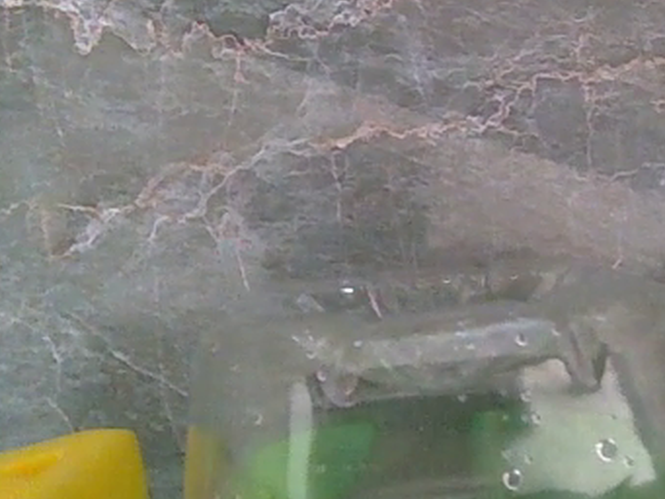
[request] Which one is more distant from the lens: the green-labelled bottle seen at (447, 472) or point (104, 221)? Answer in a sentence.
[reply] Comparing point (104, 221) and the green-labelled bottle seen at (447, 472), the more distant object is point (104, 221).
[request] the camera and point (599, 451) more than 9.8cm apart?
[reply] no
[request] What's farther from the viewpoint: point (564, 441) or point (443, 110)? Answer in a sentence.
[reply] Of point (564, 441) and point (443, 110), the camera is farther from point (443, 110).
